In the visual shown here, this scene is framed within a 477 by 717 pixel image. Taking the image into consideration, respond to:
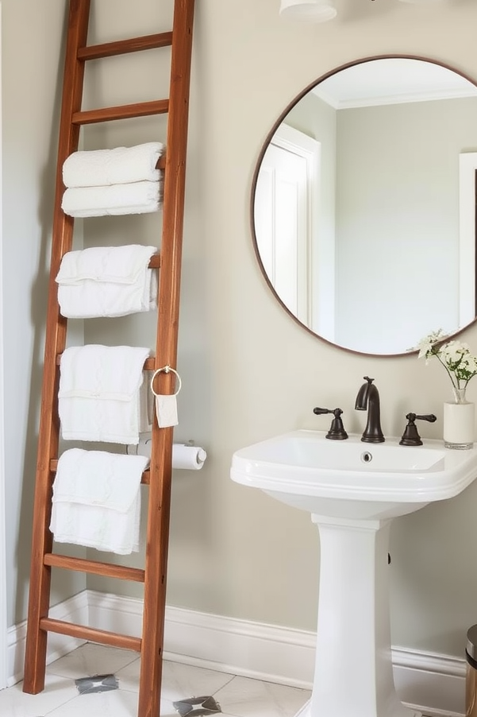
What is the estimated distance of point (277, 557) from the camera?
2796 millimetres

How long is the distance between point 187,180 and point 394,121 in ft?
2.40

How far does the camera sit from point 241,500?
2.85m

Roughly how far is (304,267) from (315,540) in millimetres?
882

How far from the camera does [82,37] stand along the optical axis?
2941 mm

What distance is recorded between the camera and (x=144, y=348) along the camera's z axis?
2.75 m

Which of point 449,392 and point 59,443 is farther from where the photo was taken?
point 59,443

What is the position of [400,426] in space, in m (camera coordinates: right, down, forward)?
(0.50, 0.21, 2.58)

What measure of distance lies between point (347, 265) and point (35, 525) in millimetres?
1324

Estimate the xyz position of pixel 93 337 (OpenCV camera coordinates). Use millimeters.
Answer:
(-534, -77, 3126)

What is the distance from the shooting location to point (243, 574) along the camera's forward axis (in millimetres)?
2859

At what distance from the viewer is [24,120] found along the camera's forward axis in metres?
2.81

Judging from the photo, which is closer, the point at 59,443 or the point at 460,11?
the point at 460,11

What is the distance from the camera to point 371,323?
8.52 ft

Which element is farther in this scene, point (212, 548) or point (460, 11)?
point (212, 548)

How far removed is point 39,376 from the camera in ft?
9.62

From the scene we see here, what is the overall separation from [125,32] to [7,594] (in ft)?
6.46

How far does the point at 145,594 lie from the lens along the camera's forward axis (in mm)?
2577

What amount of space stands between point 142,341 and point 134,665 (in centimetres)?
113

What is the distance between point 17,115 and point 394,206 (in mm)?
1259

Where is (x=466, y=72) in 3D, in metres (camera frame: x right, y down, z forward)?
(0.66, -0.83, 2.45)
